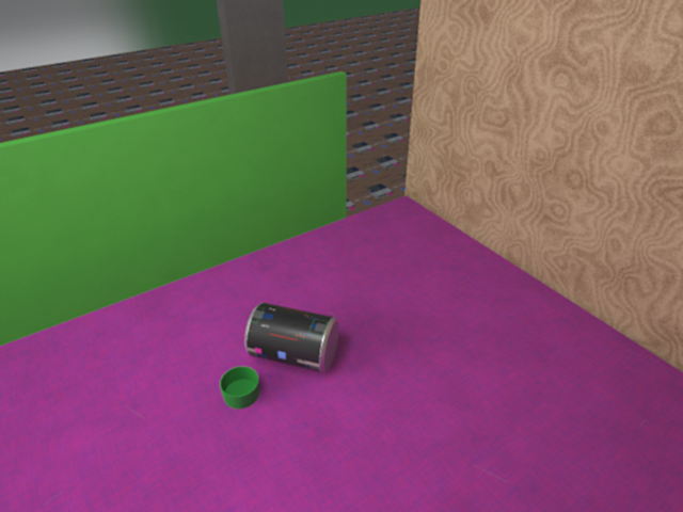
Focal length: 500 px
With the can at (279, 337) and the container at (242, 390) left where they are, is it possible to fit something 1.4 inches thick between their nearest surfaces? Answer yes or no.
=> No.
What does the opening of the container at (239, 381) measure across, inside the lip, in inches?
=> 1.8
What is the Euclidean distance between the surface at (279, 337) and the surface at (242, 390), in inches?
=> 3.3
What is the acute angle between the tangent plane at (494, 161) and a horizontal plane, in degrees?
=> 90
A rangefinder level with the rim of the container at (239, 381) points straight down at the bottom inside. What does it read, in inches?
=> 0.9
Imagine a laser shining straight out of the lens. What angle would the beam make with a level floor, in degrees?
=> 37
